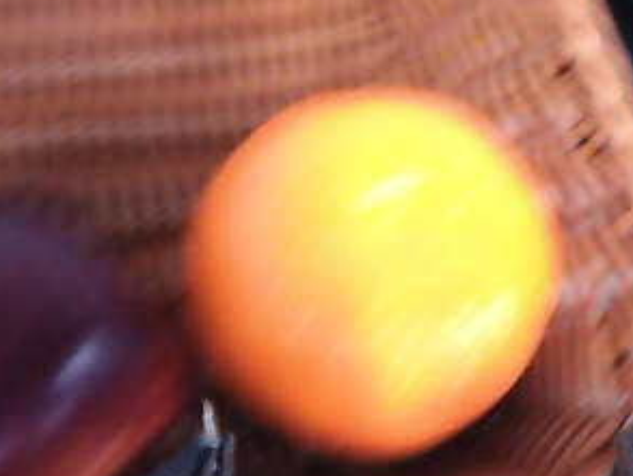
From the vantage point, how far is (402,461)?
22.6cm

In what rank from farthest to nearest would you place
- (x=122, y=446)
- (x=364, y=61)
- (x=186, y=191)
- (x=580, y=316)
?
(x=364, y=61) > (x=186, y=191) > (x=580, y=316) > (x=122, y=446)

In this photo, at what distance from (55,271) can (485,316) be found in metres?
0.08

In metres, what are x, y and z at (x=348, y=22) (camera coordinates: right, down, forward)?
(0.009, -0.061, 0.277)

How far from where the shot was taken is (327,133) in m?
0.20

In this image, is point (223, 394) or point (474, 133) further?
point (223, 394)

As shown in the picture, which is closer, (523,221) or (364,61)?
(523,221)

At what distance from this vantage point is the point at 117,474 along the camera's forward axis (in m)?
0.19

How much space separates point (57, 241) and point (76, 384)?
26 millimetres

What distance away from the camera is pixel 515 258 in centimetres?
18.9

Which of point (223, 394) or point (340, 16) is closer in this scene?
point (223, 394)

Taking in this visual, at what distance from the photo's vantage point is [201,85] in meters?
0.26

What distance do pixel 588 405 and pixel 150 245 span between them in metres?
0.11

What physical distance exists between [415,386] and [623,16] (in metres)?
0.17

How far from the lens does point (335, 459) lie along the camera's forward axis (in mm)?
232

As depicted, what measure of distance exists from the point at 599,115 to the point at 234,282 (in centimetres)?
9.0

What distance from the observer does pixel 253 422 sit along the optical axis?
0.764 ft

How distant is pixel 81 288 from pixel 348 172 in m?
0.05

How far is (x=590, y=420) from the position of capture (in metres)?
0.21

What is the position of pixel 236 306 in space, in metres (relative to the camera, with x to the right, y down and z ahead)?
(-0.015, 0.013, 0.192)

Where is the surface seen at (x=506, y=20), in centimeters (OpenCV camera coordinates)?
(4.7, -5.4, 23.7)

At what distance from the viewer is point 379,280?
184 mm

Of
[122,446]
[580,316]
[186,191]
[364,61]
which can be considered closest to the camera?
[122,446]
